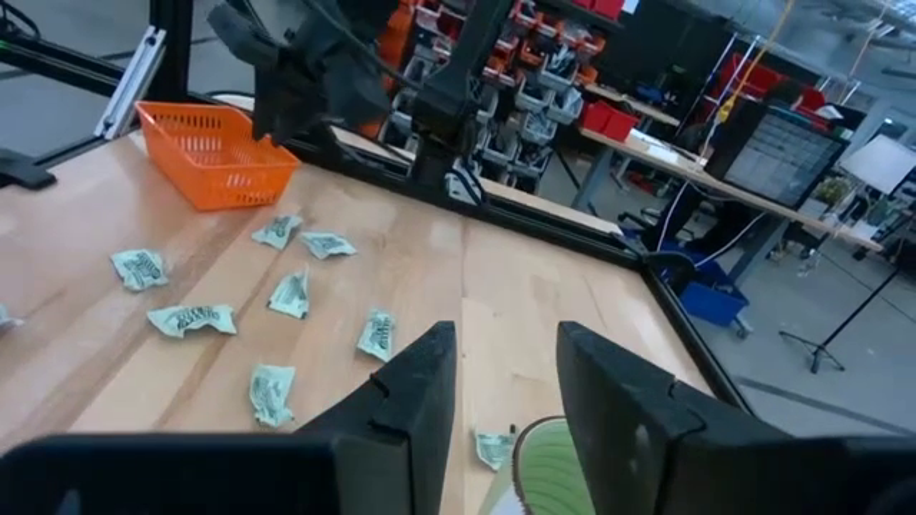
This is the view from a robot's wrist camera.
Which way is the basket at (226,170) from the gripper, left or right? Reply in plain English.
Left, as far as I can tell.
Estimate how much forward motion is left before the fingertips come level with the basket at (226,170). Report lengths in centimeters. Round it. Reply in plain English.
About 35 cm, forward only.
